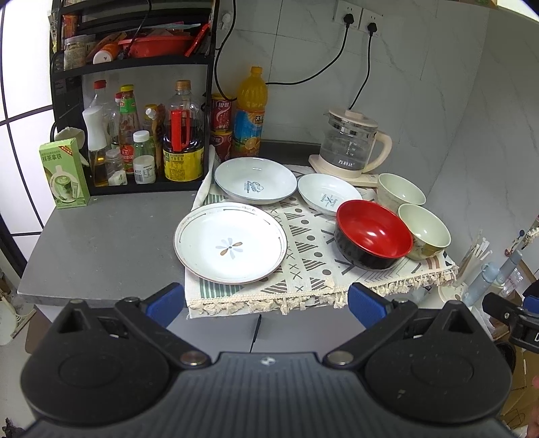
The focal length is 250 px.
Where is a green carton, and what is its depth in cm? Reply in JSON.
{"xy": [64, 174], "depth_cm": 41.7}
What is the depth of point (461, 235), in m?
0.960
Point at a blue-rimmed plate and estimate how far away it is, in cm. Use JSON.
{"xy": [256, 181], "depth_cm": 64.9}
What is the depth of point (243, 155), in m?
0.694
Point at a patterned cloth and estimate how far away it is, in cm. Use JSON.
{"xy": [303, 249], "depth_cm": 49.1}
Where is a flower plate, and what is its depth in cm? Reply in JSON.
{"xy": [231, 243], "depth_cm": 46.6}
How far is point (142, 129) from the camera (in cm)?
51.4
